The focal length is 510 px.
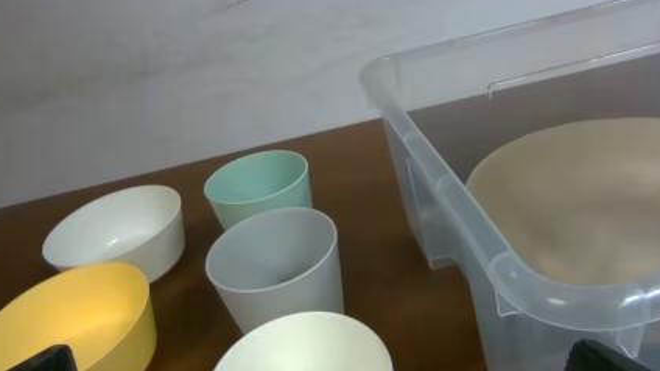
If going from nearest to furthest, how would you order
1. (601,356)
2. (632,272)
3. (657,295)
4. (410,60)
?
(601,356)
(657,295)
(632,272)
(410,60)

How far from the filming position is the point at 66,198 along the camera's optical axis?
2.016ft

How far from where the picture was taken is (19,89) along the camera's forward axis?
0.57 m

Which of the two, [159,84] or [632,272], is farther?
[159,84]

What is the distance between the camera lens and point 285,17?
22.28 inches

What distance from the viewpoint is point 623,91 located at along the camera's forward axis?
40.4 cm

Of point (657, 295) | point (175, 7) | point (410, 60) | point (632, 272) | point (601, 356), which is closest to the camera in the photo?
point (601, 356)

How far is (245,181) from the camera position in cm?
39.6

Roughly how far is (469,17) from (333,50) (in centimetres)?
16.1

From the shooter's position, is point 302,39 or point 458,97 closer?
point 458,97

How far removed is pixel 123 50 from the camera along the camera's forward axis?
565mm

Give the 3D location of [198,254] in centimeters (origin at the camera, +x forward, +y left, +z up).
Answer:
(44.6, 11.6, -6.1)

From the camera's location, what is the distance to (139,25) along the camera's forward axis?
1.820ft

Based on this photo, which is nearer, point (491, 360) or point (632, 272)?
point (491, 360)

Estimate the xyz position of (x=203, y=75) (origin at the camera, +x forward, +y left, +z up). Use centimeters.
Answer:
(58.7, 14.7, 12.7)

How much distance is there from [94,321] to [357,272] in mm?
207

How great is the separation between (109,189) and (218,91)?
183 mm

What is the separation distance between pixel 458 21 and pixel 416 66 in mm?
259

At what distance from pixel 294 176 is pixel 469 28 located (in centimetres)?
33.2

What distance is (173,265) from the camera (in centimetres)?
43.8

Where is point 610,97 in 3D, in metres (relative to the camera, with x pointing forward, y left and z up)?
(0.405, -0.225, 0.071)

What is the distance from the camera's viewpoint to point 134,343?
0.32 metres

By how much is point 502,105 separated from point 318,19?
0.26 meters
